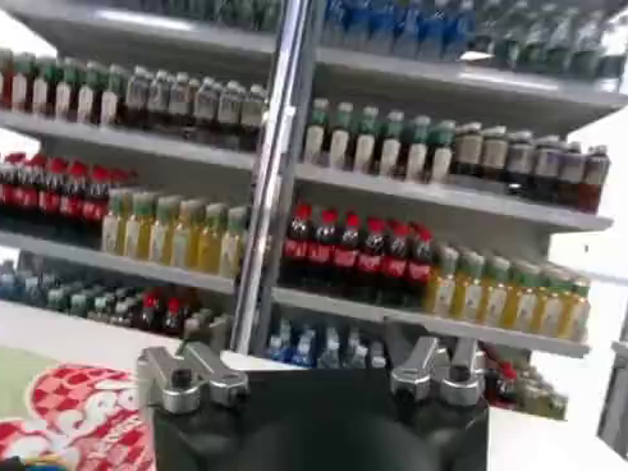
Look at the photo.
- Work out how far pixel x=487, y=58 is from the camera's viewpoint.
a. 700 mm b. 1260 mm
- b.
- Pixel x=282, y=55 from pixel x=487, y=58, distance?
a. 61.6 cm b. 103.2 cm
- a.
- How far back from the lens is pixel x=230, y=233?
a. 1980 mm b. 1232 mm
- b.
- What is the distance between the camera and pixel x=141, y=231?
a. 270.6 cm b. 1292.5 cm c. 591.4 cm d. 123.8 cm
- d.
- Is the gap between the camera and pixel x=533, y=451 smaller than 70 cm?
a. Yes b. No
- a.
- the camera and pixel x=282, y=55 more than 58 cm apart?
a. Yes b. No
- a.
